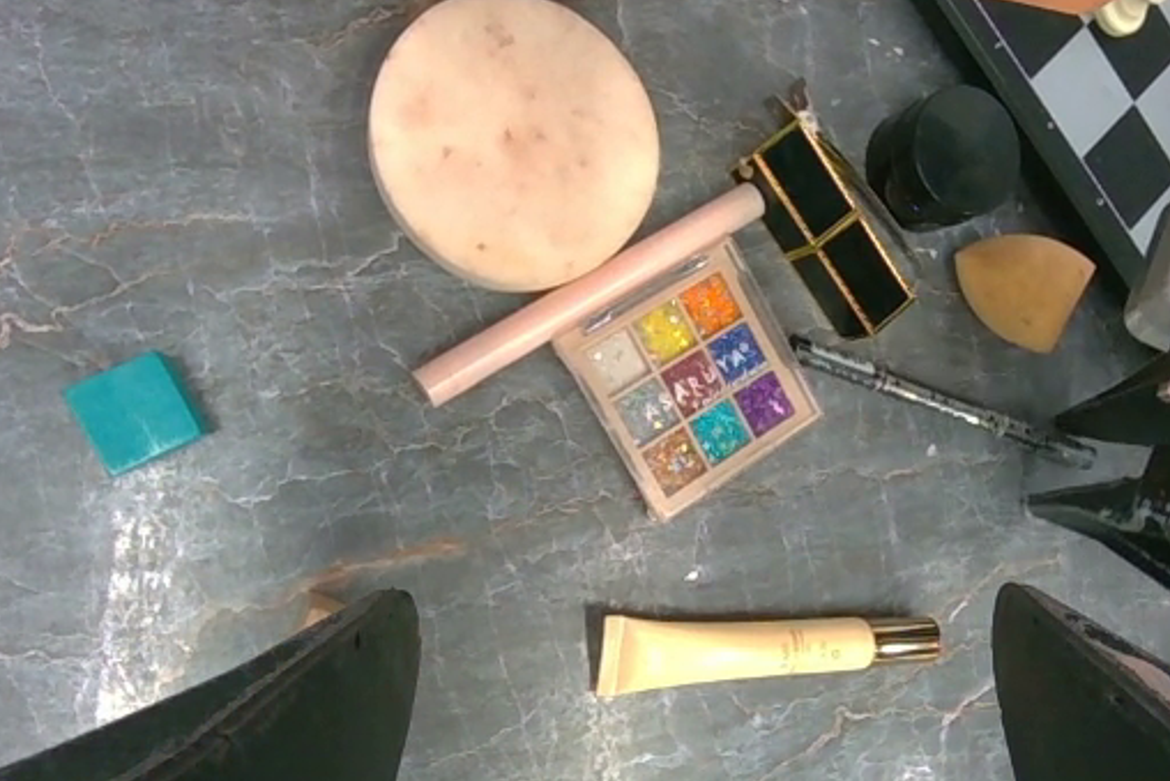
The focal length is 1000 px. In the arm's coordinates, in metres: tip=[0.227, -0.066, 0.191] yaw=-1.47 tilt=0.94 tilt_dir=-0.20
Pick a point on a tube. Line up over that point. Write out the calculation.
Tube: at (659, 653)
Going straight down, the gripper lands at: (494, 543)
Error right in the picture ≈ 0.052 m
Error up in the picture ≈ -0.037 m
Picture right, in the arm's axes = (cos(yaw), sin(yaw)) = (cos(-1.47), sin(-1.47)) = (0.101, -0.995)
Picture up, in the arm's axes = (-sin(yaw), cos(yaw)) = (0.995, 0.101)
Move = error right * picture right + error up * picture up = 0.052 * (0.101, -0.995) + (-0.037) * (0.995, 0.101) = (-0.032, -0.055) m
Target = tip + move = (0.227, -0.066) + (-0.032, -0.055) = (0.195, -0.121) m
Length of the move = sqrt((-0.032)^2 + (-0.055)^2) = 0.064 m
Already lined up (within 0.02 m)? 0.064 >= 0.02, so no
